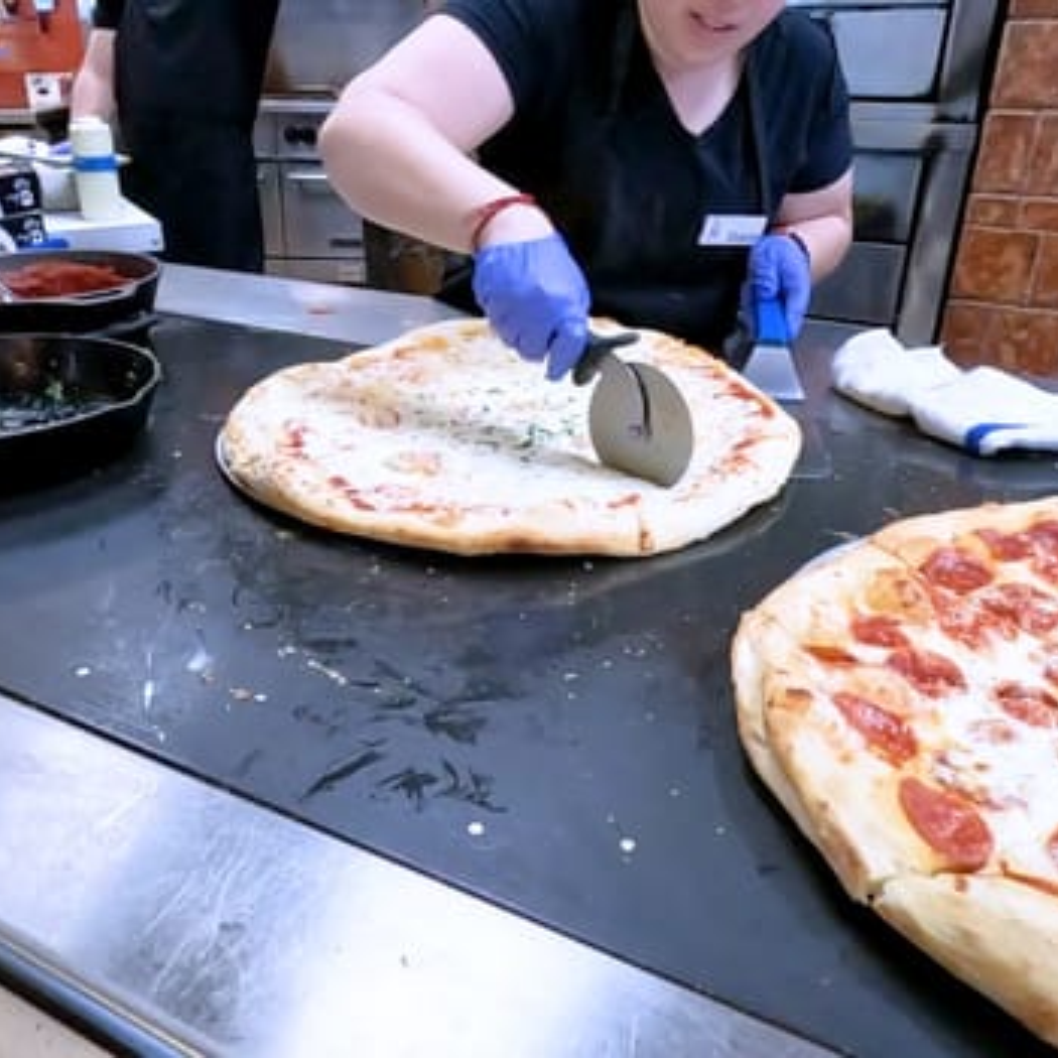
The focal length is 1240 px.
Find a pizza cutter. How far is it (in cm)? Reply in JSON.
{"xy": [633, 412], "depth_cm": 97.8}
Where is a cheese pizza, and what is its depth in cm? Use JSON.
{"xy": [494, 448], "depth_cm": 103.8}
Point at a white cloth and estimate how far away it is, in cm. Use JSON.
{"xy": [977, 403], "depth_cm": 106.2}
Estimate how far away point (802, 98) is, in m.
1.434
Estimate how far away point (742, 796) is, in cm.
64.7
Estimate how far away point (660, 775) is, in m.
0.656
